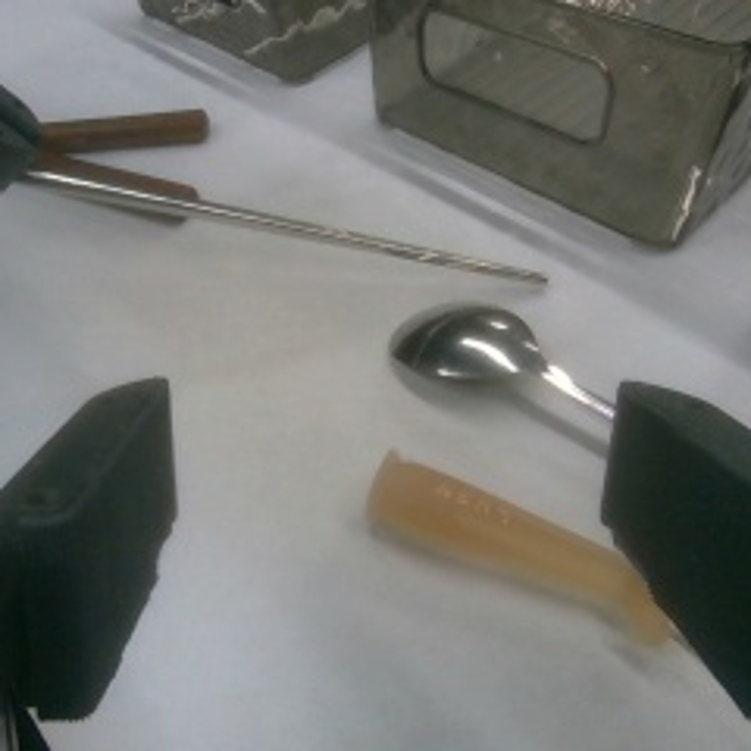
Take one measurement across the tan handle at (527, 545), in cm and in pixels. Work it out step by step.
Physical size ~ 1.5 cm
Endpoints: (515, 573), (539, 518)
Apparent size = sqrt((539 - 515)**2 + (573 - 518)**2) = 60 px
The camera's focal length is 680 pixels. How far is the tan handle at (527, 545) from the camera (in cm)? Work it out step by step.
Depth = focal length * physical size / apparent size = 680 * 1.5 / 60 = 17.0 cm
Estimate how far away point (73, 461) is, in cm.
7.6
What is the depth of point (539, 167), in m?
0.261
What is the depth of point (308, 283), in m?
0.257
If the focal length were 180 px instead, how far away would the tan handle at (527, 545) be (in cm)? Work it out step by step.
Depth = focal length * physical size / apparent size = 180 * 1.5 / 60 = 4.5 cm
